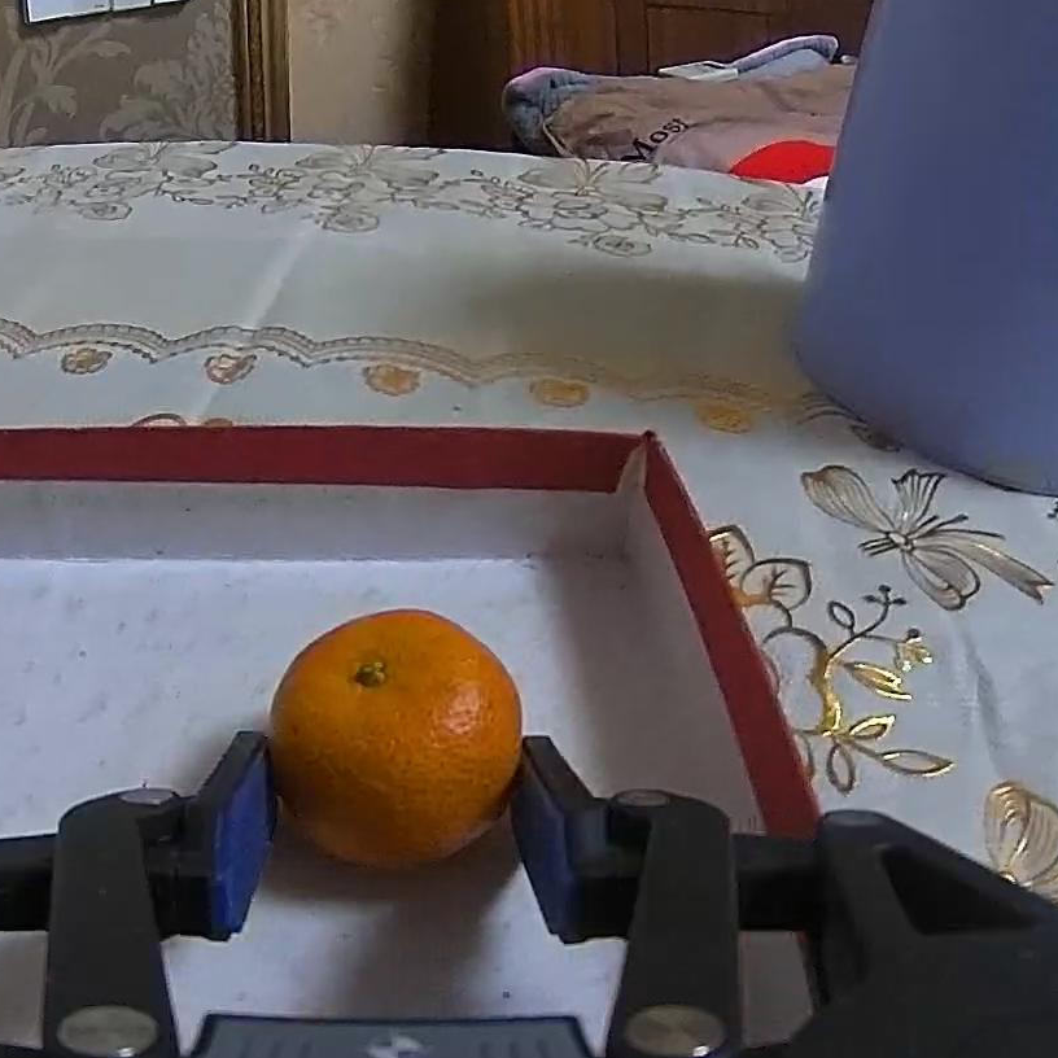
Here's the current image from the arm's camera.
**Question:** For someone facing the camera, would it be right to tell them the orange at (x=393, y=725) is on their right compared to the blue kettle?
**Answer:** yes

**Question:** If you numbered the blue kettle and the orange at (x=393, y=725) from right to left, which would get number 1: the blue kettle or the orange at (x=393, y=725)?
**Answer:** the blue kettle

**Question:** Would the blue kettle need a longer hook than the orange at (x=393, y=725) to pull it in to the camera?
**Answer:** yes

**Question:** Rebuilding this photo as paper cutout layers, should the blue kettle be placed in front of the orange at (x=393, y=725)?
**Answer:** no

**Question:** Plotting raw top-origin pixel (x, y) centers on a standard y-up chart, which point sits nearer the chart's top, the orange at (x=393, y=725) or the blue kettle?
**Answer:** the orange

